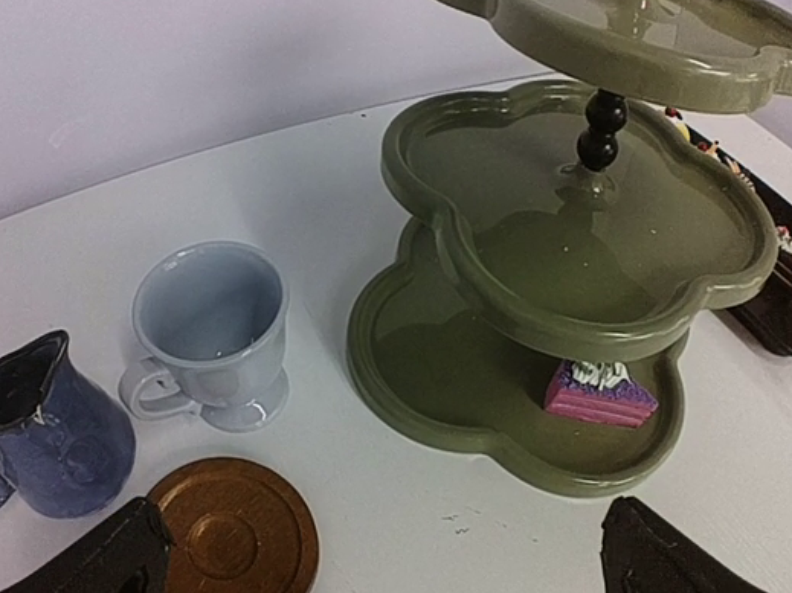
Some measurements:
in my own camera frame should I move up or down so I'm pointing straight at the brown saucer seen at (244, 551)
down
How far is the dark-blue cup displaced sideways from the gripper fingers?
left by 17.9 centimeters
How far is the fingertip position from the purple-iced cake?
25.1 centimeters
How far do the fingertips need to slide left or right to match up with the brown saucer?
left by 8.0 centimeters
